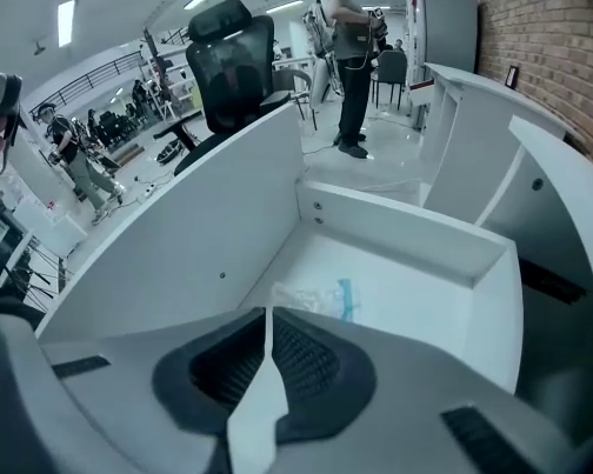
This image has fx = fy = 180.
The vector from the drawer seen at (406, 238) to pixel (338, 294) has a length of 11.6cm.
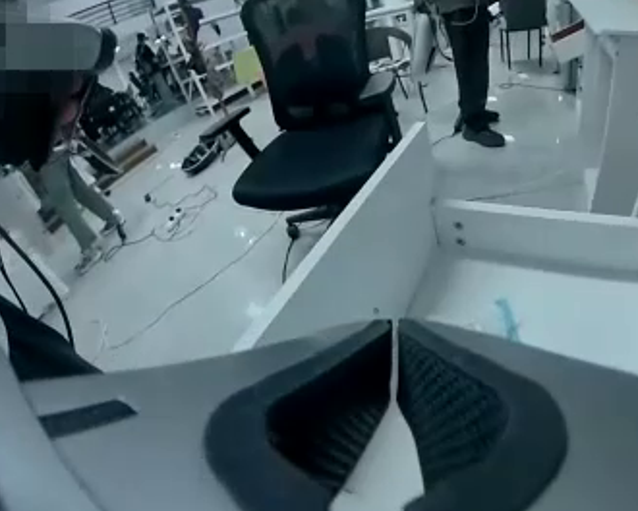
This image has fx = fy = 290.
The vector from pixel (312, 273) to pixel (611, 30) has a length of 87.1cm.
